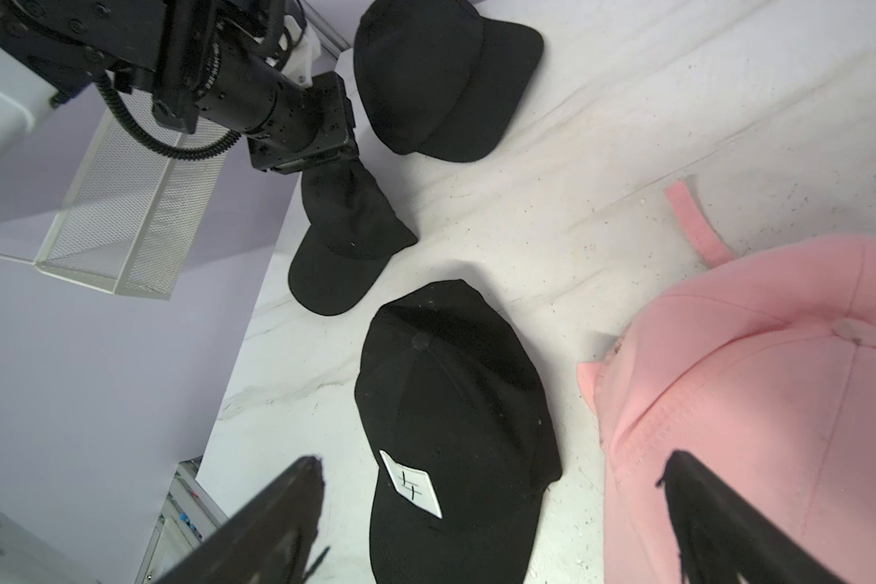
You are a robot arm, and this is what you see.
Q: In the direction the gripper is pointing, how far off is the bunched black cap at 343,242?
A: About 32.6 cm along the axis.
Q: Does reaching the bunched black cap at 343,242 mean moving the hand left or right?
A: Looks like left.
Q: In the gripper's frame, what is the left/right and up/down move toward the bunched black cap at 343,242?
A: Go 17.3 cm to the left and 7.5 cm down.
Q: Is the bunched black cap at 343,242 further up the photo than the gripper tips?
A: Yes.
